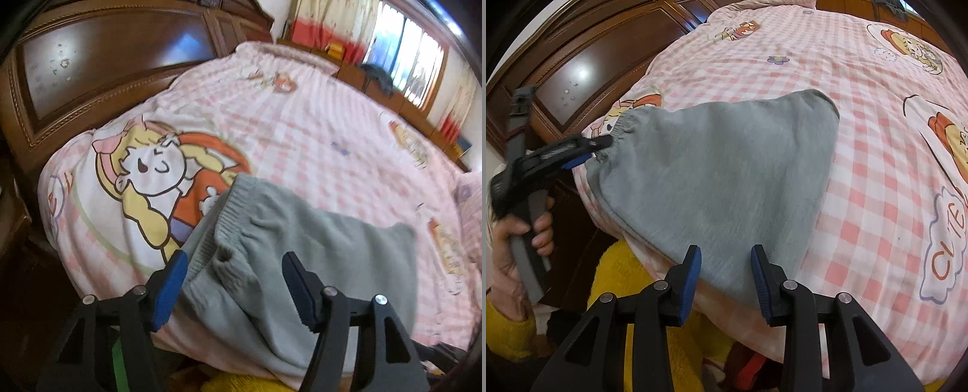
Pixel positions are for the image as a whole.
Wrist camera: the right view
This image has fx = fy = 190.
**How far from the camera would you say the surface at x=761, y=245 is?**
It's about 0.115 metres away.

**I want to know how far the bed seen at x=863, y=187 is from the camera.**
About 0.137 metres.

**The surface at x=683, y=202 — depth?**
0.162 metres or so.

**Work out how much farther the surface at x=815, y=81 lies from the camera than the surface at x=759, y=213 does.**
My estimate is 0.108 metres.

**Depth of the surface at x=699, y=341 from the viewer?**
Roughly 0.213 metres.

